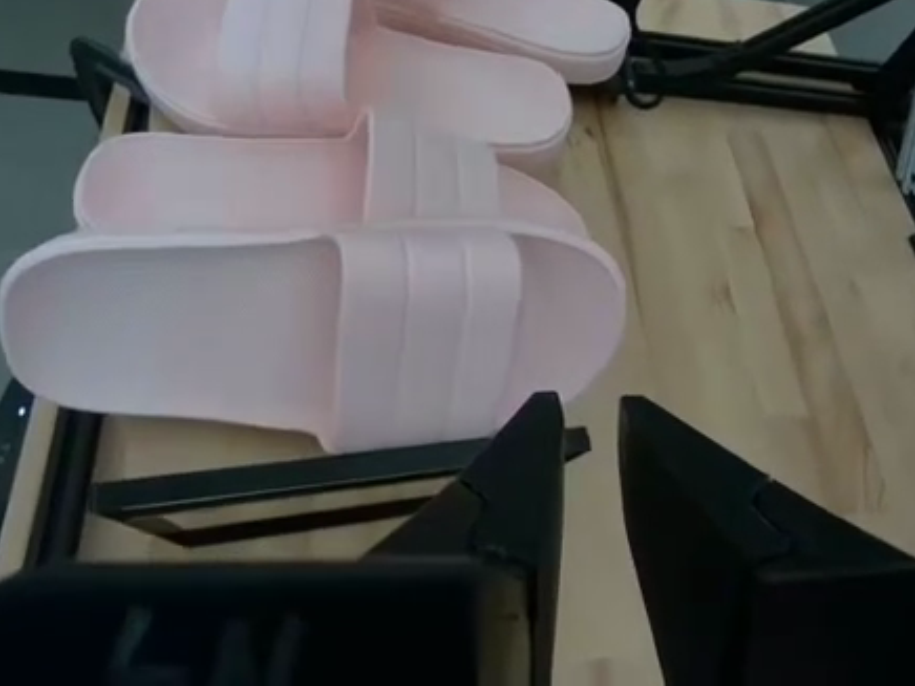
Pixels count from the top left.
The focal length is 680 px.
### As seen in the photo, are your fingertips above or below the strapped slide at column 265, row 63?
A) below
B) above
A

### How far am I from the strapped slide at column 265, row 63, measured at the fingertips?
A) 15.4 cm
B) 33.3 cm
B

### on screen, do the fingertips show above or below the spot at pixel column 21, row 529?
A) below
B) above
B

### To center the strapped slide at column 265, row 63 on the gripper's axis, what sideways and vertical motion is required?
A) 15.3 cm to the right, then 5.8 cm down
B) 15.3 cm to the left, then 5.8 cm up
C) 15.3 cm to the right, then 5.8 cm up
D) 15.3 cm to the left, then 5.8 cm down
B

